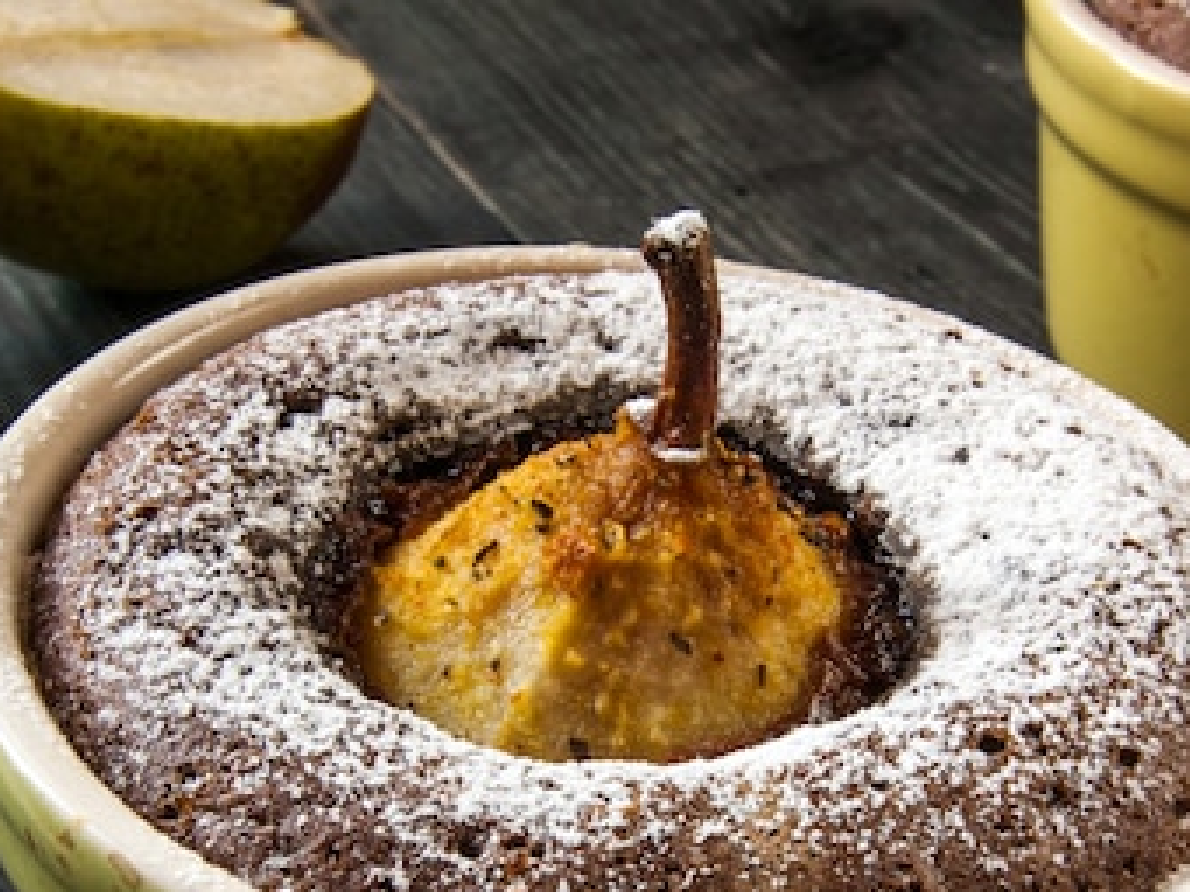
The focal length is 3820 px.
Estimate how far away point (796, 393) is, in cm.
29.7
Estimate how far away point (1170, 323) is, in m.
0.392
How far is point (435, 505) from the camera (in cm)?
28.9
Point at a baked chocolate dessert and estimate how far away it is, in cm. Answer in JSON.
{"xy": [673, 858], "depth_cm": 25.1}
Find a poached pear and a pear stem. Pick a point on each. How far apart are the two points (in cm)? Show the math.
Poached pear: pixel (628, 578), depth ≈ 27.2 cm
Pear stem: pixel (684, 334), depth ≈ 27.1 cm
Difference across the image ≈ 1.8 cm
Depth difference = 27.2 − 27.1 = 0.1 cm
Total distance = √(difference across the image² + depth difference²) = √(1.8² + 0.1²) = 1.8 cm
